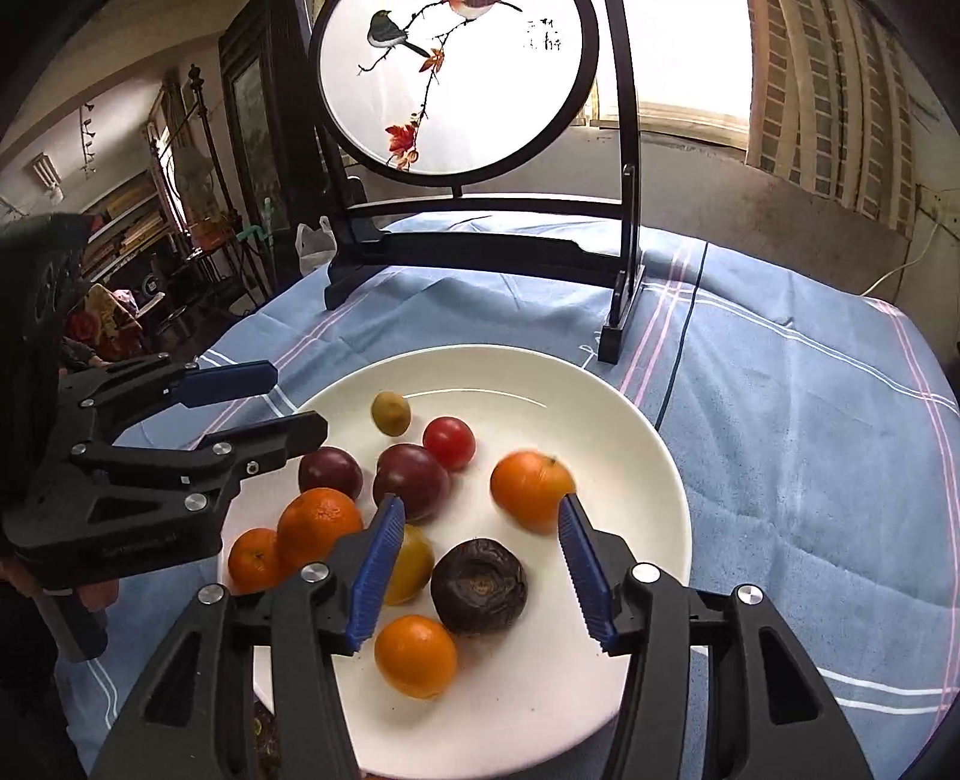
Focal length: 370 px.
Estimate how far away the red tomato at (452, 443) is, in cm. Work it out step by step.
Real size ≈ 3.2 cm
Edge pixels: (432, 420), (469, 462)
Size in the image = √((469 - 432)² + (462 - 420)²) = 56 px
Distance from the camera = focal length · real size / size in the image = 370 · 3.2 / 56 = 21.1 cm
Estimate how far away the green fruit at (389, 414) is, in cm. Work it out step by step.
Real size ≈ 2.5 cm
Edge pixels: (371, 414), (411, 414)
Size in the image = 411 - 371 = 40 px
Distance from the camera = focal length · real size / size in the image = 370 · 2.5 / 40 = 23.1 cm
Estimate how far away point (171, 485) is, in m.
0.085
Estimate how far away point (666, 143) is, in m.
0.641
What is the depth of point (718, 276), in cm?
34.6
